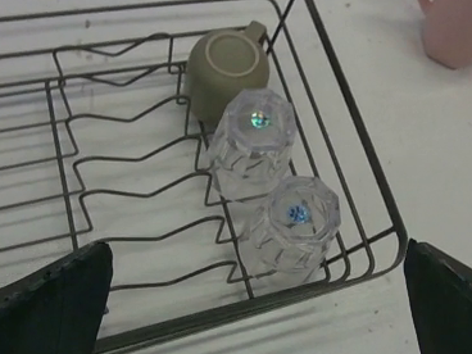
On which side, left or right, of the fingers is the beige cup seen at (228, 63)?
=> Left.
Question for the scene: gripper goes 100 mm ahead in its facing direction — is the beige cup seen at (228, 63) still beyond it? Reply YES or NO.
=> YES.
